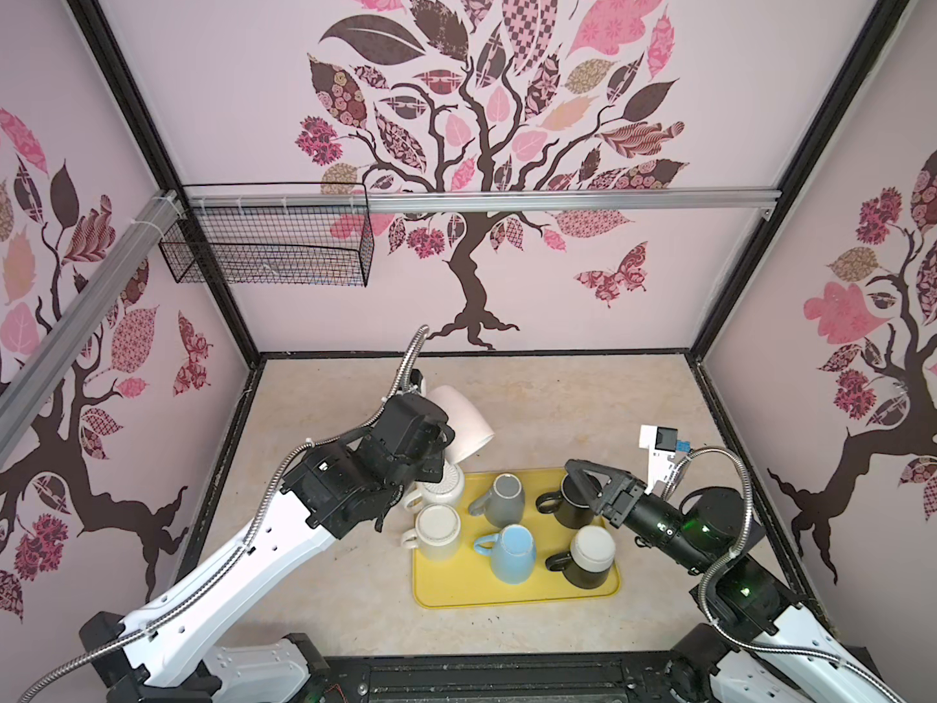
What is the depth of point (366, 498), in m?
0.453
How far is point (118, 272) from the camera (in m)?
0.733
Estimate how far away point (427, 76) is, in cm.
79.3
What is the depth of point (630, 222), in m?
1.024
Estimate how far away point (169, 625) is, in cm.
39.2
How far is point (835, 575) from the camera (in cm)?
85.2
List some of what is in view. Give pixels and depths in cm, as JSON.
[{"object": "white mug red interior", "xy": [436, 527], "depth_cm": 85.1}, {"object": "black wire basket", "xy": [250, 228], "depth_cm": 96.0}, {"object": "black mug white base", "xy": [590, 558], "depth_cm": 78.9}, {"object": "grey mug", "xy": [502, 507], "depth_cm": 88.0}]
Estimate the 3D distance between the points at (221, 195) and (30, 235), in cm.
37.8
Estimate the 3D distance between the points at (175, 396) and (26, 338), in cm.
34.0
